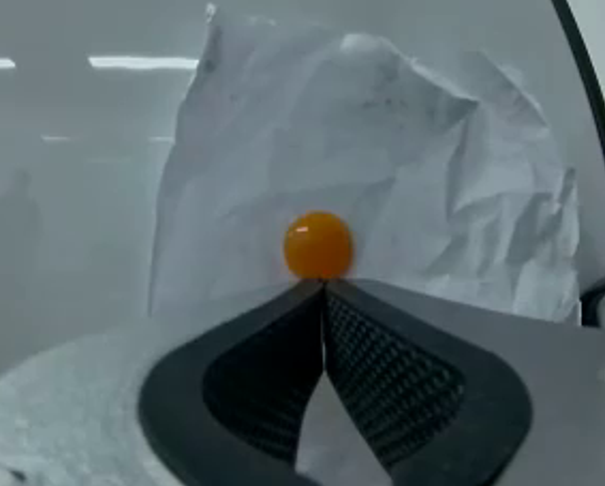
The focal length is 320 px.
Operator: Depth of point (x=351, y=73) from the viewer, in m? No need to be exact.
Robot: Approx. 0.15 metres.
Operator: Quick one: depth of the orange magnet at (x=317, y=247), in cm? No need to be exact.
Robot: Approx. 14 centimetres.
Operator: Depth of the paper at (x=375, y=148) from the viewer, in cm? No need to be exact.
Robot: Approx. 15 centimetres.
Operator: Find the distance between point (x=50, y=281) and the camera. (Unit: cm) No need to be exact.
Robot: Approx. 13 centimetres.
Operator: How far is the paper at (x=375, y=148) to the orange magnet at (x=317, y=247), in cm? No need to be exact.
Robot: Approx. 5 centimetres.
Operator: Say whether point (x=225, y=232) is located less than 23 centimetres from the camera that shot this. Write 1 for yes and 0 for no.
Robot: 1
